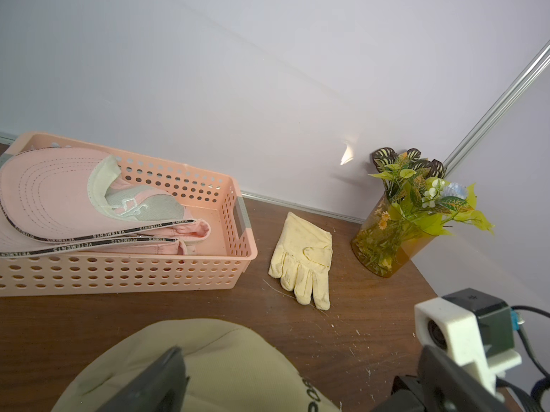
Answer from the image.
Of the two ends of the x-interval covering the cream work glove and the pink baseball cap at [67, 198], which, left or right, is set by the cream work glove?
(A) left (B) right
Answer: B
If a pan meant to centre the pink basket at [86, 272] went the wrong way, which edge of the view would the pink basket at [86, 272] drift toward, left or right?
(A) left (B) right
Answer: A
Suppose the cream work glove gets carried past the pink baseball cap at [67, 198] to its far side. Would it go left or right across the image?
(A) left (B) right
Answer: A
